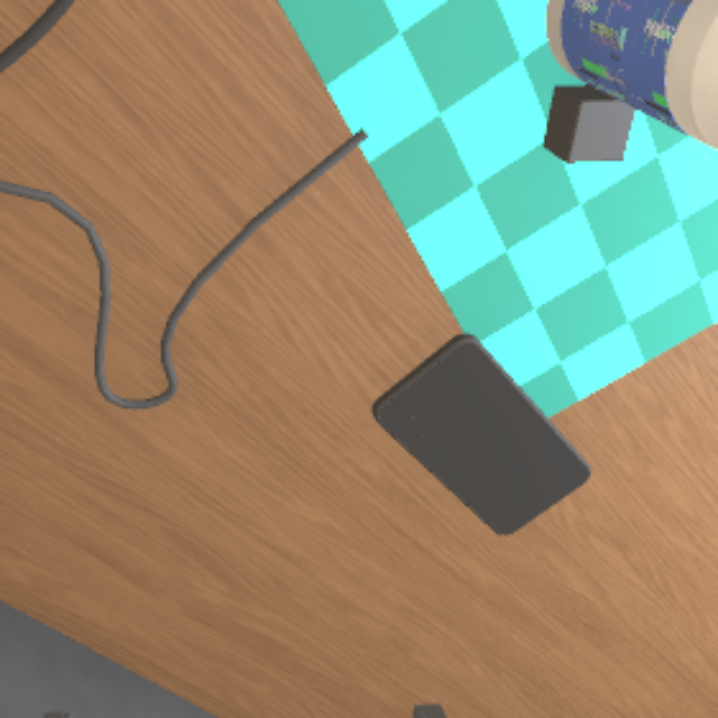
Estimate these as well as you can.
**pointing at the cube near 586,126: required horizontal and vertical move**
right: 15.3 centimeters, up: 5.2 centimeters

**How much do the fingers need to go left or right to get in line with the phone?**
right: 14.1 centimeters

**What lateral and vertical jog brings the TCP onto the line toward the point at 425,218?**
right: 9.3 centimeters, up: 0.5 centimeters

